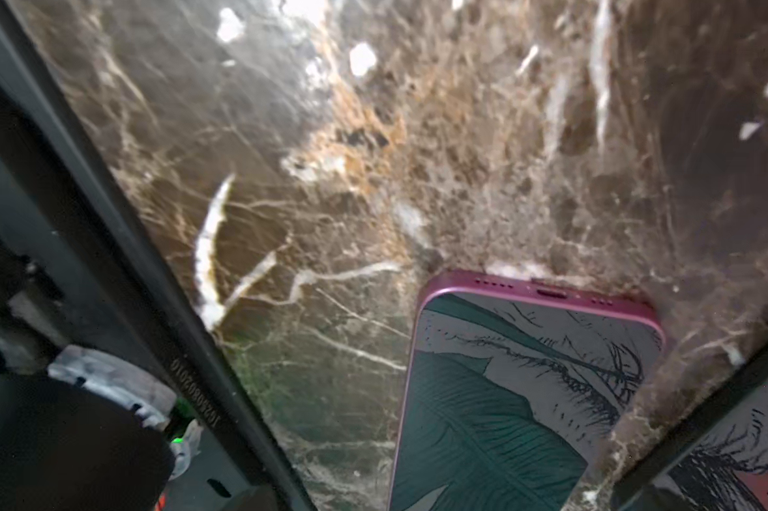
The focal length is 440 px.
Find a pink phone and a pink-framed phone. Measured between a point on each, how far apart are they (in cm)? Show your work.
Pink phone: pixel (534, 359), depth ≈ 13.3 cm
Pink-framed phone: pixel (617, 312), depth ≈ 12.1 cm
Gap in the image plane ≈ 2.5 cm
Depth gap = 13.3 - 12.1 = 1.2 cm
Straight-line distance = √(gap in the image plane² + depth gap²) = √(2.5² + 1.2²) = 2.8 cm
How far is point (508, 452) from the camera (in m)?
0.167
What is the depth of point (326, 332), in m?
0.139
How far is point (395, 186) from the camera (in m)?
0.106
